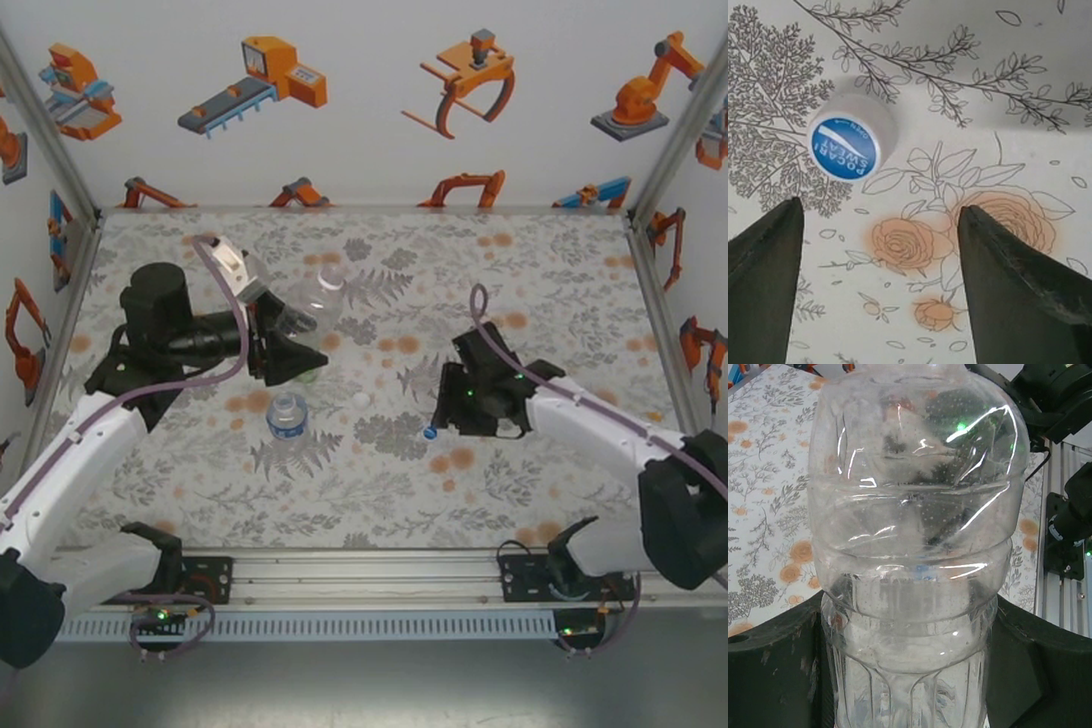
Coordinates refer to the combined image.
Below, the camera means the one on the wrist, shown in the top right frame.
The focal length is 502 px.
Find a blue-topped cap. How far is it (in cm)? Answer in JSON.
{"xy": [845, 138], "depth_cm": 17.3}
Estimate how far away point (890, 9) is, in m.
0.162
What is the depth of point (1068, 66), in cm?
15.4
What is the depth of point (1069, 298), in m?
0.077
